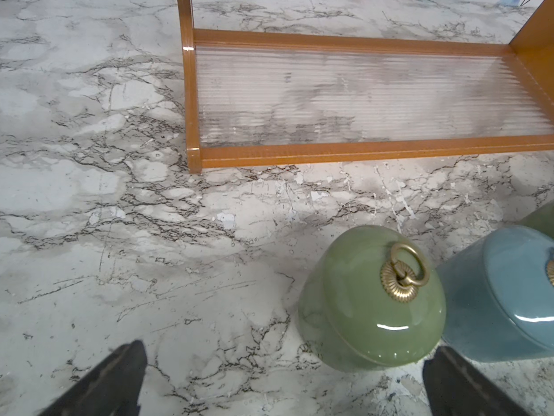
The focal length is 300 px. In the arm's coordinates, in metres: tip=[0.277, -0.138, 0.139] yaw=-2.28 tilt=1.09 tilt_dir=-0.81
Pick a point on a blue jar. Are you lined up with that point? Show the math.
Blue jar: at (519, 290)
Where the gripper would land if it went straight down: (247, 385)
Offset right in the image ≈ 0.153 m
Offset up in the image ≈ 0.042 m
Image right, in the arm's axes = (cos(yaw), sin(yaw)) = (cos(-2.28), sin(-2.28)) = (-0.651, -0.759)
Image up, in the arm's axes = (-sin(yaw), cos(yaw)) = (0.759, -0.651)
Move = offset right · image right + offset up · image up = 0.153 · (-0.651, -0.759) + 0.042 · (0.759, -0.651) = (-0.068, -0.143) m
Goal = tip + move = (0.277, -0.138) + (-0.068, -0.143) = (0.209, -0.281) m
Distance to move = √((-0.068)² + (-0.143)²) = 0.158 m
Lined up (within 0.02 m)? 0.158 ≥ 0.02, so no
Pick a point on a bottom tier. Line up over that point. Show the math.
Bottom tier: at (300, 98)
Where the gripper would land if it went straight down: (247, 385)
Offset right in the image ≈ 0.045 m
Offset up in the image ≈ 0.268 m
Image right, in the arm's axes = (cos(yaw), sin(yaw)) = (cos(-2.28), sin(-2.28)) = (-0.651, -0.759)
Image up, in the arm's axes = (-sin(yaw), cos(yaw)) = (0.759, -0.651)
Move = offset right · image right + offset up · image up = 0.045 · (-0.651, -0.759) + 0.268 · (0.759, -0.651) = (0.174, -0.209) m
Goal = tip + move = (0.277, -0.138) + (0.174, -0.209) = (0.451, -0.347) m
Distance to move = √(0.174² + (-0.209)²) = 0.272 m
Lined up before the move (within 0.02 m)? 0.272 ≥ 0.02, so no
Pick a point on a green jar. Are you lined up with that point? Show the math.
Green jar: at (371, 303)
Where the gripper would land if it went straight down: (247, 385)
Offset right in the image ≈ 0.056 m
Offset up in the image ≈ 0.030 m
Image right, in the arm's axes = (cos(yaw), sin(yaw)) = (cos(-2.28), sin(-2.28)) = (-0.651, -0.759)
Image up, in the arm's axes = (-sin(yaw), cos(yaw)) = (0.759, -0.651)
Move = offset right · image right + offset up · image up = 0.056 · (-0.651, -0.759) + 0.030 · (0.759, -0.651) = (-0.014, -0.062) m
Goal = tip + move = (0.277, -0.138) + (-0.014, -0.062) = (0.263, -0.200) m
Distance to move = √((-0.014)² + (-0.062)²) = 0.064 m
Lined up (within 0.02 m)? 0.064 ≥ 0.02, so no
